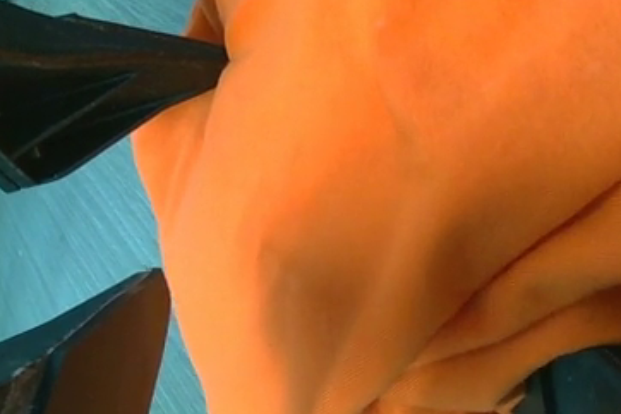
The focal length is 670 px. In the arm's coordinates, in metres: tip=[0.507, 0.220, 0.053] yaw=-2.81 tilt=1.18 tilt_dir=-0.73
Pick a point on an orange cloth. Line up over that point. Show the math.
Orange cloth: pixel (546, 103)
Going straight down, the gripper lands at: (333, 291)
Gap right in the image ≈ 0.062 m
Gap up in the image ≈ 0.029 m
Image right, in the arm's axes = (cos(yaw), sin(yaw)) = (cos(-2.81), sin(-2.81)) = (-0.946, -0.326)
Image up, in the arm's axes = (-sin(yaw), cos(yaw)) = (0.326, -0.946)
Move = gap right × image right + gap up × image up = 0.062 × (-0.946, -0.326) + 0.029 × (0.326, -0.946) = (-0.049, -0.048) m
New position = tip + move = (0.507, 0.220) + (-0.049, -0.048) = (0.458, 0.172) m
Distance to move = √((-0.049)² + (-0.048)²) = 0.069 m
Lined up already (within 0.02 m)? 0.069 ≥ 0.02, so no
